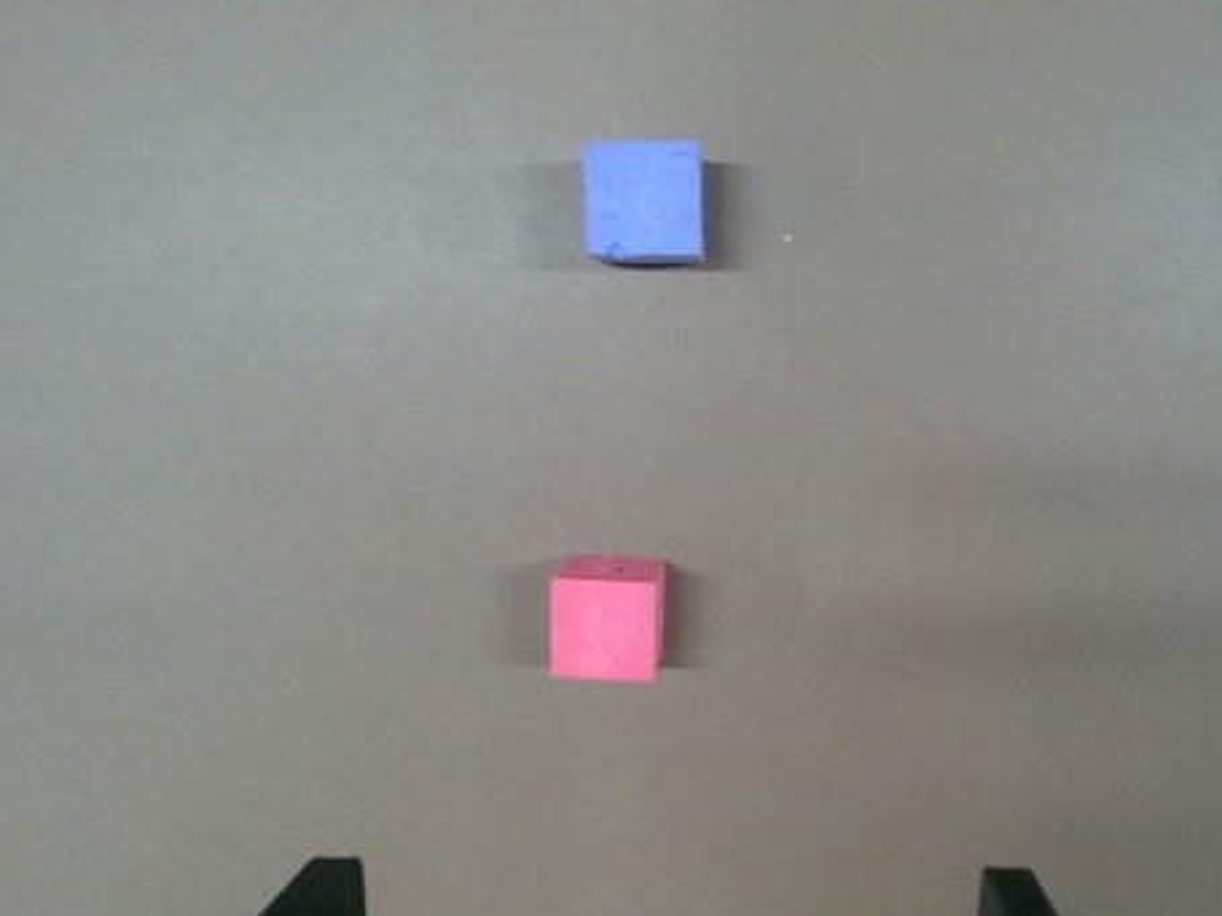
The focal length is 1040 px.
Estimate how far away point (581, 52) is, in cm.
59.1
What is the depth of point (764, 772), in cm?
67.3
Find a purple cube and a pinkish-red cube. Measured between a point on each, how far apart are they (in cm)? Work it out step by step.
Purple cube: at (645, 202), depth ≈ 54.9 cm
Pinkish-red cube: at (608, 619), depth ≈ 59.5 cm
Offset in the image plane ≈ 22.5 cm
Depth offset = 59.5 − 54.9 = 4.6 cm
Distance = √(offset in the image plane² + depth offset²) = √(22.5² + 4.6²) = 23.0 cm
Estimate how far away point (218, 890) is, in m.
0.691
